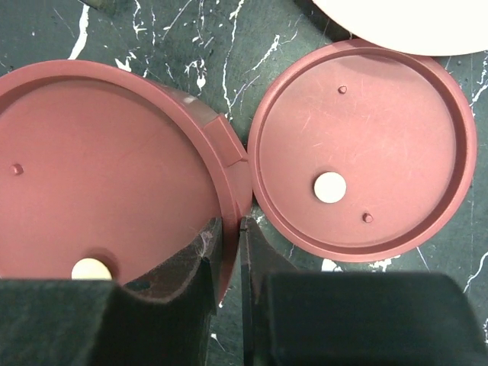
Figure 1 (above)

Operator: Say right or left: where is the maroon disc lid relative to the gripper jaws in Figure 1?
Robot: left
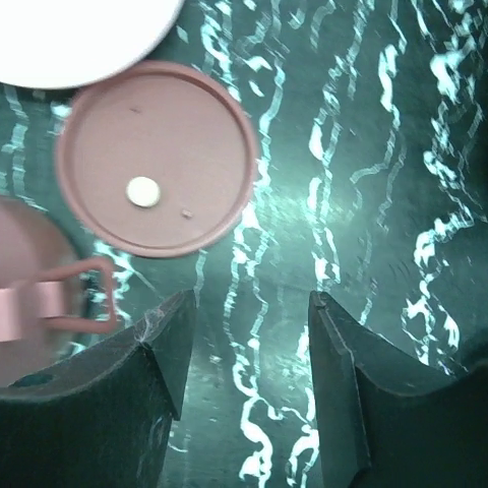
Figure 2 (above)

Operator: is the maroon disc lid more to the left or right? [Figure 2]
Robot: left
